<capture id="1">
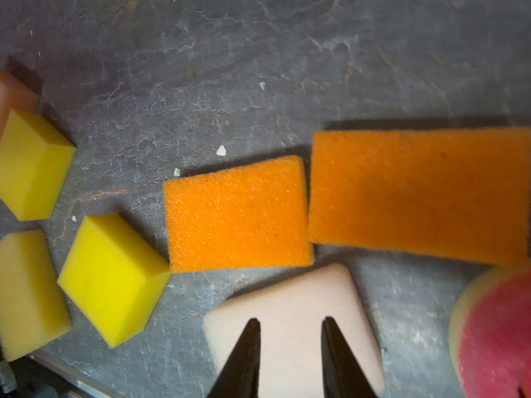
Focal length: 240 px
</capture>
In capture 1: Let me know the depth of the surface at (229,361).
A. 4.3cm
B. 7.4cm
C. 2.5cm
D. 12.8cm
B.

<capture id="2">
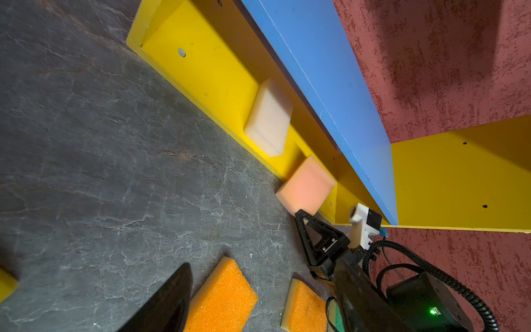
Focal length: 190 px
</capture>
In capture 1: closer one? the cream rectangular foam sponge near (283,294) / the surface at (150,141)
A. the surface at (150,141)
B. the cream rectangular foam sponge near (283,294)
B.

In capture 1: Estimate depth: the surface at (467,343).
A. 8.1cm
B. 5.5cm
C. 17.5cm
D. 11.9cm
D.

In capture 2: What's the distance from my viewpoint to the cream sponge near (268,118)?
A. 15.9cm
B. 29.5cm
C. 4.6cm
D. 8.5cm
B.

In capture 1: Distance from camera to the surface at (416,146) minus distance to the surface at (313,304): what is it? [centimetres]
-2.2cm.

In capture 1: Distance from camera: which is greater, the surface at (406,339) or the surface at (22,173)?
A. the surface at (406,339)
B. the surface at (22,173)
B.

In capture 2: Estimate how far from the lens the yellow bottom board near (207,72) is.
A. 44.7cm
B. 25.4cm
B.

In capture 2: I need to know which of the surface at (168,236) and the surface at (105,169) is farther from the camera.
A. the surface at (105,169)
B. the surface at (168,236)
B.

